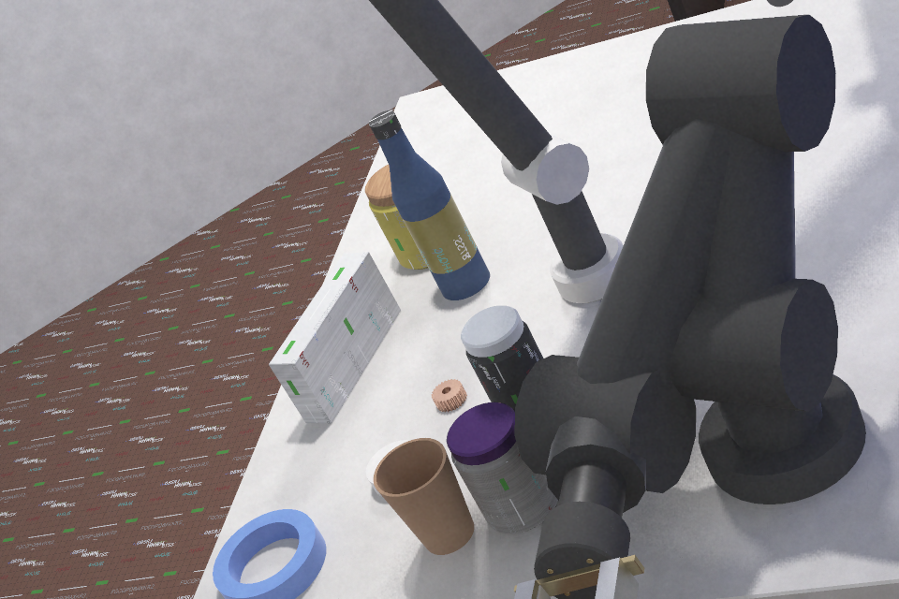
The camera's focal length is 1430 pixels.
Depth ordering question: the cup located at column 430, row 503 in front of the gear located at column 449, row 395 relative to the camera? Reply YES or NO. YES
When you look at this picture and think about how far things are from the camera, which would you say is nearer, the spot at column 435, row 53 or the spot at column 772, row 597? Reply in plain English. The spot at column 772, row 597 is closer to the camera.
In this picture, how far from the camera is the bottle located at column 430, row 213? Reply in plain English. Its depth is about 1.5 m.
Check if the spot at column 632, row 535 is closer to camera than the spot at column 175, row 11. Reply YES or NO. YES
